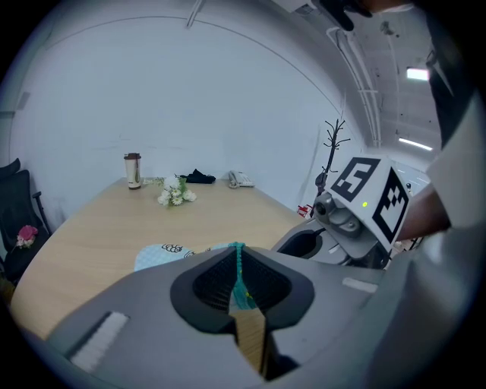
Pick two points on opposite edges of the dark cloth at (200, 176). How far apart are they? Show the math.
Real size ~ 26.3 cm
Opposite edges: (181, 175), (215, 177)
Apparent size = sqrt((215 - 181)**2 + (177 - 175)**2) = 34 px
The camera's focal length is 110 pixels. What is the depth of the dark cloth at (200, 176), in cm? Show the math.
Depth = focal length * real size / apparent size = 110 * 26.3 / 34 = 85.1 cm
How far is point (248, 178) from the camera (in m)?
0.96
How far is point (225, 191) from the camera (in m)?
0.72
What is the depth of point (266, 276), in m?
0.07
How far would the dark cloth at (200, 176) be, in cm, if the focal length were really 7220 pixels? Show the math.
Depth = focal length * real size / apparent size = 7220 * 26.3 / 34 = 5584.9 cm
